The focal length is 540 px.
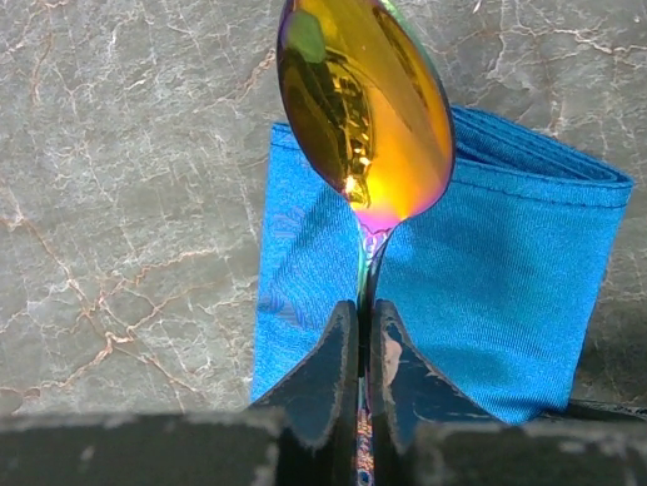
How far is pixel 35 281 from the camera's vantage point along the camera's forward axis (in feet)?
0.813

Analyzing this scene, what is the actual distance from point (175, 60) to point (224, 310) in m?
0.093

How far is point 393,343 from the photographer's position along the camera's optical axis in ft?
0.361

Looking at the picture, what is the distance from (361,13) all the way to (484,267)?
0.236ft

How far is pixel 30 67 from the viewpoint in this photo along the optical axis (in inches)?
8.97

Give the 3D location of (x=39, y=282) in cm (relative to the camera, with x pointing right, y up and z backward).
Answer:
(-12.3, -1.7, -24.7)

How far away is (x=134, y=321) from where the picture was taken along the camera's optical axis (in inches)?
9.01

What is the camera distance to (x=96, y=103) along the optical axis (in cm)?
21.8

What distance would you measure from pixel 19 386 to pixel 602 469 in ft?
0.941

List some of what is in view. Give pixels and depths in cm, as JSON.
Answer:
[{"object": "spoon", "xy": [366, 95], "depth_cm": 11.6}]

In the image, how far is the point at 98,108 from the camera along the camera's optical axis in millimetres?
218

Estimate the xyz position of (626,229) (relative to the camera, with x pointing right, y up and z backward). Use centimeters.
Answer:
(8.7, 0.4, -14.8)

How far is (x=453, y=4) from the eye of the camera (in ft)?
0.518

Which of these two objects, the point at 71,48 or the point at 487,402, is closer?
the point at 487,402

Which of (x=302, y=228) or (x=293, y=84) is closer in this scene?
(x=293, y=84)

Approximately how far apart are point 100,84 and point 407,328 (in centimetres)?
15.1

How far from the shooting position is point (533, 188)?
0.131 metres
